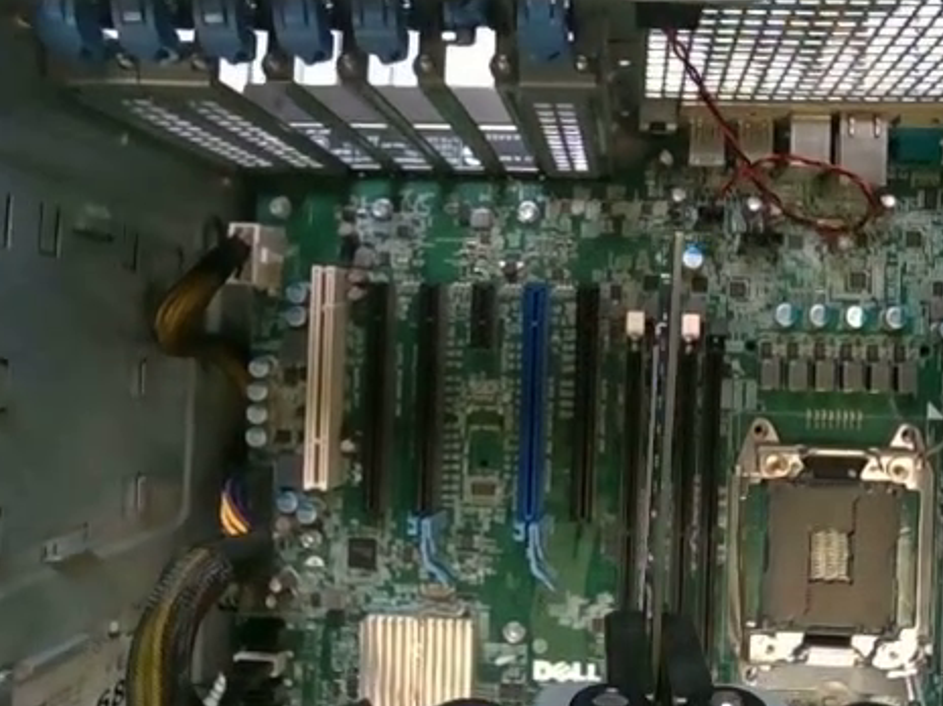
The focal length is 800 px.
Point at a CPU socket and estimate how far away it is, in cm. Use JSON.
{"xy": [834, 550], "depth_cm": 30.8}
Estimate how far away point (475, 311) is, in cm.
31.0
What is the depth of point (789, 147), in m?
0.294
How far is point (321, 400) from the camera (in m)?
0.306
